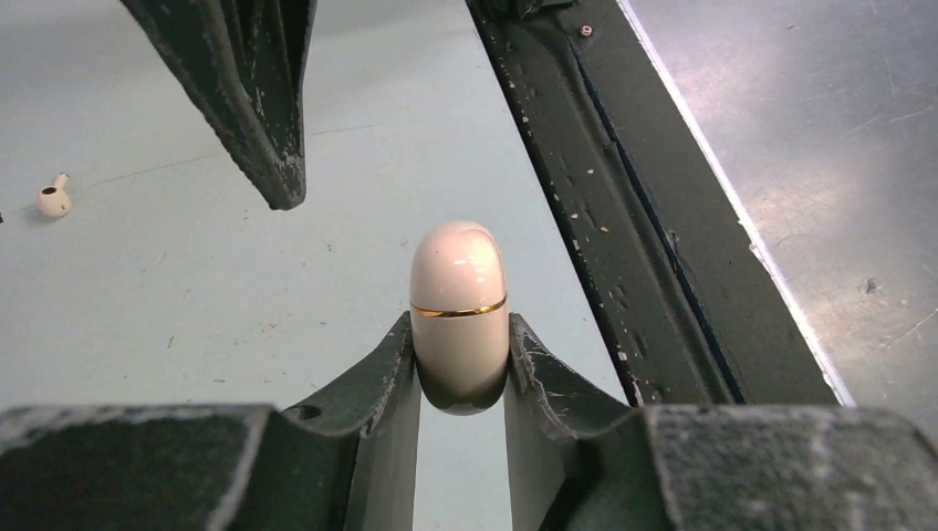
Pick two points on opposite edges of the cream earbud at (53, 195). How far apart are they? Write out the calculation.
Actual span ≈ 2.1 cm
Opposite edges: (53, 181), (53, 217)
Apparent span = 217 - 181 = 36 px
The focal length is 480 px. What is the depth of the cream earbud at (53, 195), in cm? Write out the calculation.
Distance = focal length × actual span / apparent span = 480 × 2.1 / 36 = 28.0 cm
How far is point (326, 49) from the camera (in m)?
0.358
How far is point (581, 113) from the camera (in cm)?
35.1
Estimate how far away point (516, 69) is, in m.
0.363
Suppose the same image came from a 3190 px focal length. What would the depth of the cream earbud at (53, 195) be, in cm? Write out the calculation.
Distance = focal length × actual span / apparent span = 3190 × 2.1 / 36 = 186.1 cm
